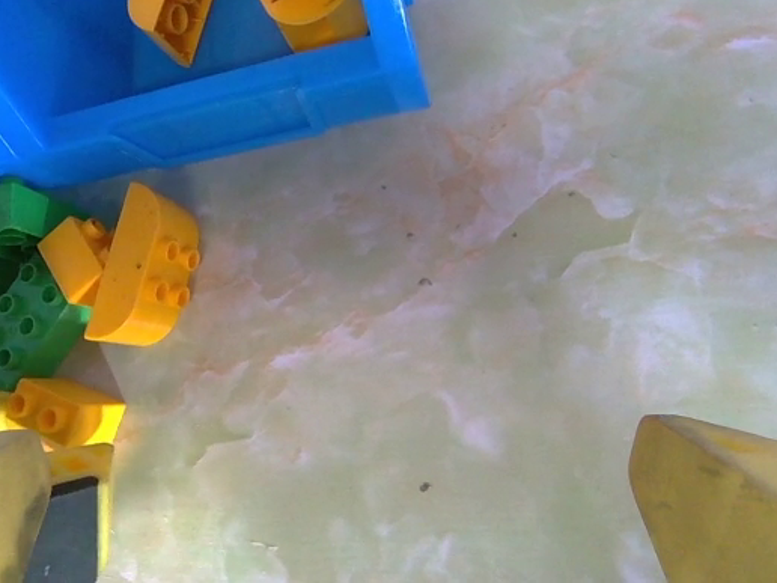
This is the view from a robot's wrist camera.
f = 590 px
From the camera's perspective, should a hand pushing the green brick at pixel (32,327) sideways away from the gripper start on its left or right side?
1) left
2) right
2
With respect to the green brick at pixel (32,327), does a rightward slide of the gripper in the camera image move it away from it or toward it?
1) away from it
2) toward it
1
